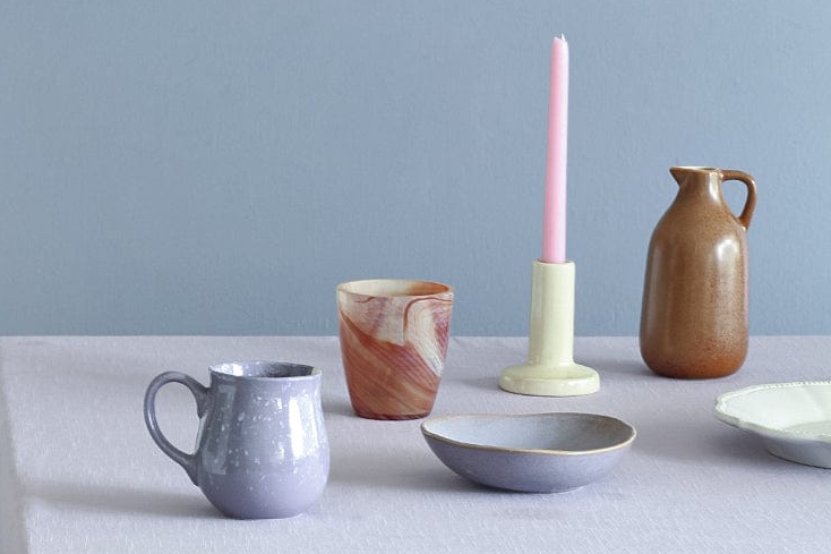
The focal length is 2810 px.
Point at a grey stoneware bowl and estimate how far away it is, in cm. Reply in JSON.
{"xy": [529, 449], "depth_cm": 186.7}
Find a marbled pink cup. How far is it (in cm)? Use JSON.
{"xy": [393, 344], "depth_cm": 203.3}
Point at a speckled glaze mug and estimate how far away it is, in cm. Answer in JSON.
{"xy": [253, 437], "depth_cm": 176.3}
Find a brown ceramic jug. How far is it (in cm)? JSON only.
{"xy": [699, 280], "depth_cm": 220.6}
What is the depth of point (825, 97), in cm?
281.2
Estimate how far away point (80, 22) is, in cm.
272.2
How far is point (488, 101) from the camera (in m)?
2.78
